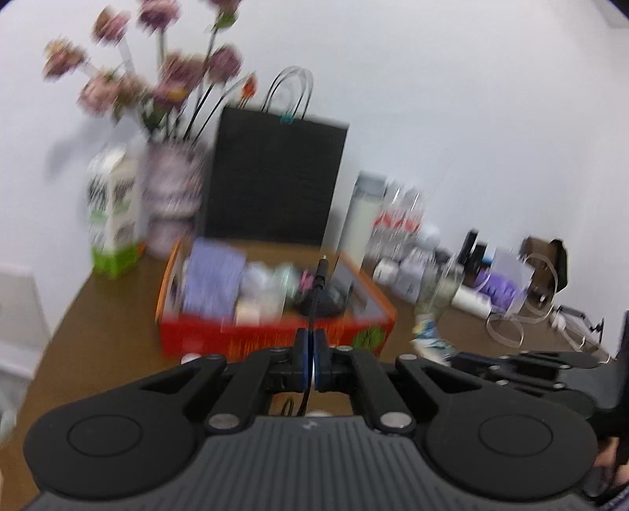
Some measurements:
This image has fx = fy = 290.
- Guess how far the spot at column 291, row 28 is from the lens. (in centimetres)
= 50.0
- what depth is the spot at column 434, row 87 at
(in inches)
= 25.0
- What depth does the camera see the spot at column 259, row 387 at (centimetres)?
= 7.6
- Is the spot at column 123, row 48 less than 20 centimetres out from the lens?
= no
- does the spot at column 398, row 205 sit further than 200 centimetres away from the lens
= no
